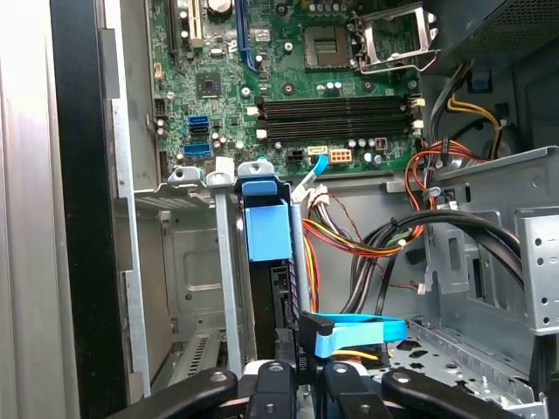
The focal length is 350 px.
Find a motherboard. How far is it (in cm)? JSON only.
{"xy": [257, 78], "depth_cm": 31.5}
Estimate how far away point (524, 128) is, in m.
0.34
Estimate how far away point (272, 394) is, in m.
0.10
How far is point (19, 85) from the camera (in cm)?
30.9
